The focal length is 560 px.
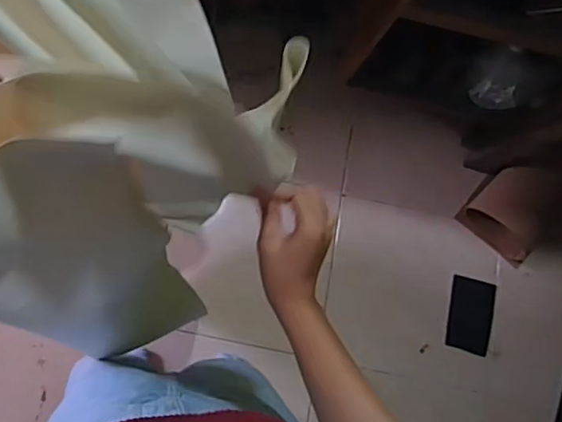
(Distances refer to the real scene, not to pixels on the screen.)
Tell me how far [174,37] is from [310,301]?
570 millimetres

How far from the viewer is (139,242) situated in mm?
575

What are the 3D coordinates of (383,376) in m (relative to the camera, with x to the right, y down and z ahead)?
(0.223, 0.381, 1.336)

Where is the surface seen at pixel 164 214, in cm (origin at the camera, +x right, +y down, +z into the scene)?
(-21.1, 0.7, 97.8)

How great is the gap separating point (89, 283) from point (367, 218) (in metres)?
0.911

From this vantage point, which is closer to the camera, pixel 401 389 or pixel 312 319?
pixel 312 319

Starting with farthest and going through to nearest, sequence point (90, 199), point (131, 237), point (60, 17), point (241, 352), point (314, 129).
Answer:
point (314, 129) → point (241, 352) → point (131, 237) → point (90, 199) → point (60, 17)

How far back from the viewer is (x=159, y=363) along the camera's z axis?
3.968ft

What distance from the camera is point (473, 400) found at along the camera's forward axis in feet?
4.365

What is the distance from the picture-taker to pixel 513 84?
1154mm

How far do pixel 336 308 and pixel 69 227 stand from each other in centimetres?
95.8

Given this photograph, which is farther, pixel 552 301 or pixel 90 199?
pixel 552 301

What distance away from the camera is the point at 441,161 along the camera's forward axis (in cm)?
148.9

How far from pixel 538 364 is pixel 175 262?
2.778 ft

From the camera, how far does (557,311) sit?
1419mm

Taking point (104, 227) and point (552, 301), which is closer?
point (104, 227)

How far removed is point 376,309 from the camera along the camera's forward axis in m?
1.363

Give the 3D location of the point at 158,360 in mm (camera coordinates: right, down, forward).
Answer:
(-276, 333, 1215)

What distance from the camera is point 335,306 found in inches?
53.88

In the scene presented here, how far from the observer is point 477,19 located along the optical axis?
0.964 m

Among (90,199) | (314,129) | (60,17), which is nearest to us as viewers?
(60,17)

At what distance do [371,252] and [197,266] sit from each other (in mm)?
411

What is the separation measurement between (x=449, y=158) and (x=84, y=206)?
115.2cm
